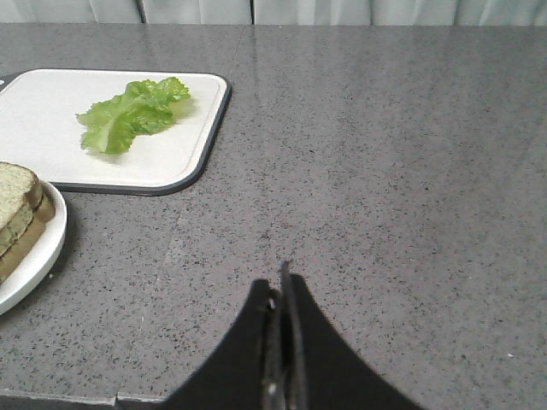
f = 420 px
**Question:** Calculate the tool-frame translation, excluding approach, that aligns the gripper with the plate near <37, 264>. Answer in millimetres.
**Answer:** left 200, then down 108

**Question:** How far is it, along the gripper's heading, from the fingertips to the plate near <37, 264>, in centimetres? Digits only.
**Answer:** 21.2

